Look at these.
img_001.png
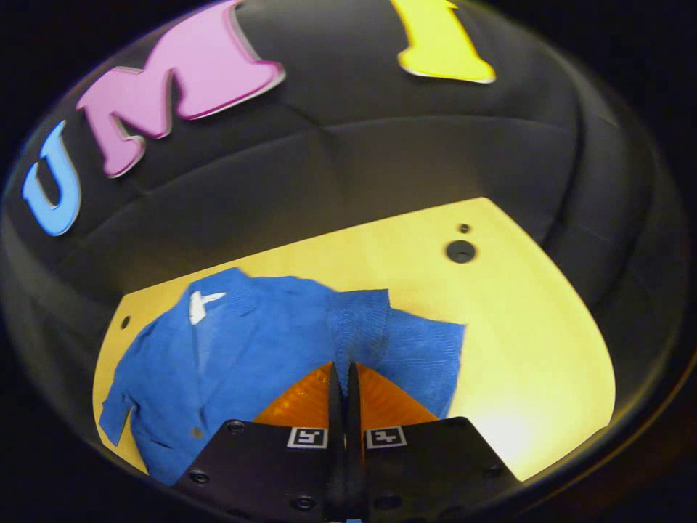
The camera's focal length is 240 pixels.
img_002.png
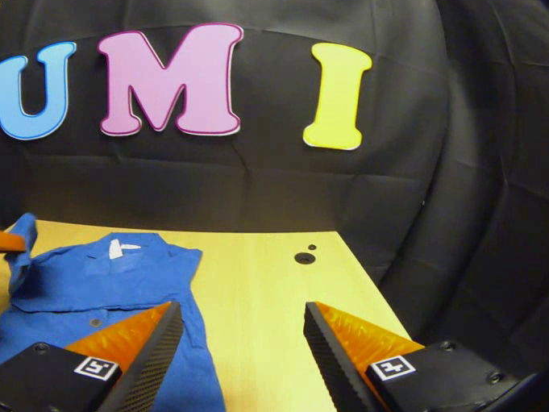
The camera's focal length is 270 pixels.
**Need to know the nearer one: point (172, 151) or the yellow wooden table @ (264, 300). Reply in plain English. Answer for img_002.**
Comparing point (172, 151) and the yellow wooden table @ (264, 300), the smaller distance from the camera belongs to the yellow wooden table @ (264, 300).

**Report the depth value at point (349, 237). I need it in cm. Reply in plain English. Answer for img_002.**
Point (349, 237) sits 88.0 centimeters from the camera.

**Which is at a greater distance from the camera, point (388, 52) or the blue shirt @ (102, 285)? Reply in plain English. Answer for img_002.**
When point (388, 52) and the blue shirt @ (102, 285) are compared by camera distance, the farther is point (388, 52).

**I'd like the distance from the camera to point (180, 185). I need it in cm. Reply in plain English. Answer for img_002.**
The camera sees point (180, 185) at a depth of 68.3 centimeters.

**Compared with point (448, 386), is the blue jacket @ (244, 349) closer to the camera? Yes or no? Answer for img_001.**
no

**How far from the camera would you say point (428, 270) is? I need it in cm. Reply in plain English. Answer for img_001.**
Relative to the camera, point (428, 270) sits at a depth of 32.1 centimeters.

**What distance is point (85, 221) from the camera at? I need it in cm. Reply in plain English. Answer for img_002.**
The depth of point (85, 221) is 69.2 centimeters.

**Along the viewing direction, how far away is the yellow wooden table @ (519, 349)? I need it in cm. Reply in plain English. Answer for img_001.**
The yellow wooden table @ (519, 349) lies at roughly 19.8 centimeters from the camera.

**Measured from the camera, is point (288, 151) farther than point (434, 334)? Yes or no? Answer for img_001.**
yes

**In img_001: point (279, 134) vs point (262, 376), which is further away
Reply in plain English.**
When point (279, 134) and point (262, 376) are compared by camera distance, the farther is point (279, 134).

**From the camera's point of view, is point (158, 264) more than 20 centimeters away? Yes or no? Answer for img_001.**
yes

